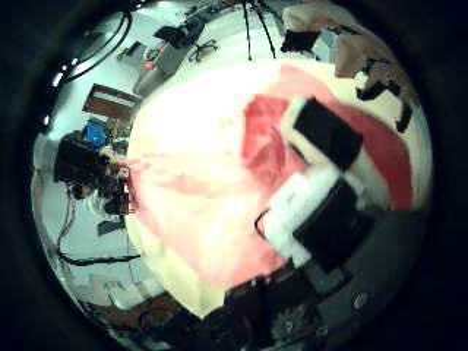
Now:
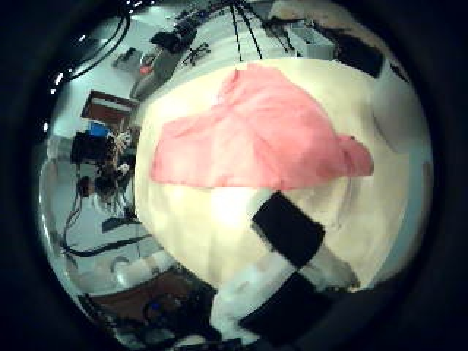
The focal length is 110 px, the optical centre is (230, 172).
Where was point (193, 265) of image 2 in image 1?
[184, 302]
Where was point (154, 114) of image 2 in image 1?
[139, 126]
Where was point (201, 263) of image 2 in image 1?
[191, 305]
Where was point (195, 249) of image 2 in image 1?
[185, 295]
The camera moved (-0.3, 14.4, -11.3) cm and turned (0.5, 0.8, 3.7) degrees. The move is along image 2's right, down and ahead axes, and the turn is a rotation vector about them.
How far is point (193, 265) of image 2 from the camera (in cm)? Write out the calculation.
In image 1: (184, 302)
Lens distortion: too large to triangulate
Depth by eye ~ 32.0 cm
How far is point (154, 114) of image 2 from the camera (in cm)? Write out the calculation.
In image 1: (139, 126)
Lens distortion: too large to triangulate
Depth by eye ~ 48.8 cm
